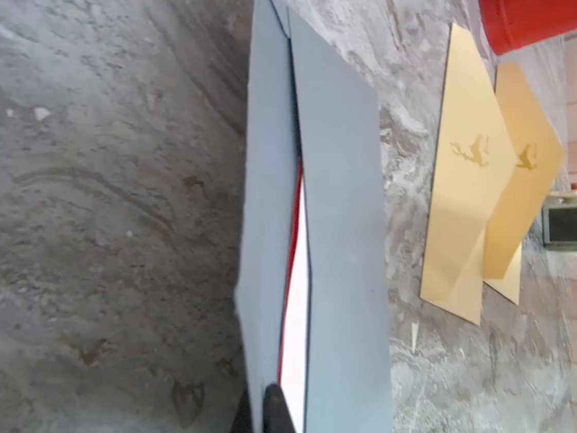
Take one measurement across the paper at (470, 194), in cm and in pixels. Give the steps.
True size ≈ 18.5 cm
Endpoints: (456, 314), (486, 70)
Size in pixels = √((486 − 456)² + (314 − 70)²) = 246 px
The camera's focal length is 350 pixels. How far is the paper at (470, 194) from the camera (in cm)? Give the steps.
Depth = focal length × true size / size in pixels = 350 × 18.5 / 246 = 26.3 cm
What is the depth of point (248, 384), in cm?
8.7
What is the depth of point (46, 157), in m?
0.10
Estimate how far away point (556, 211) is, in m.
0.45
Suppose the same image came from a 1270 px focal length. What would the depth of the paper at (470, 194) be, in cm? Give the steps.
Depth = focal length × true size / size in pixels = 1270 × 18.5 / 246 = 95.5 cm
